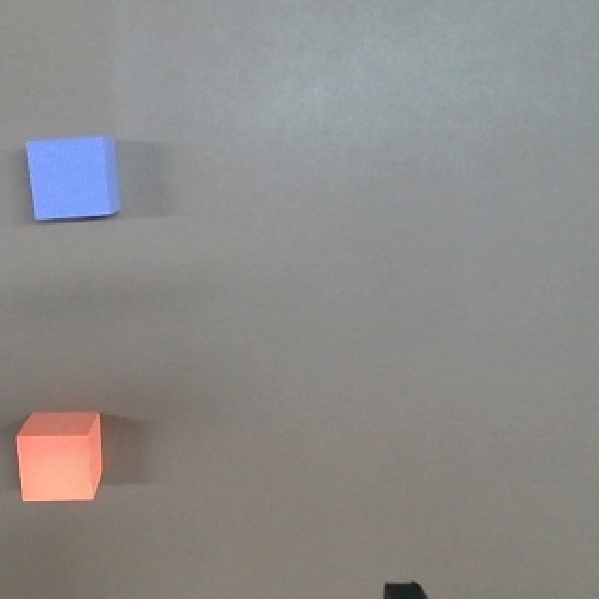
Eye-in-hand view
Which way should a virtual pan shift the view, right or left, so that the sky-blue block seen at (74, 171) drifts toward the edge?
=> right
Starting from the middle of the photo, should the arm slide right or left to avoid the sky-blue block seen at (74, 171)?
=> right
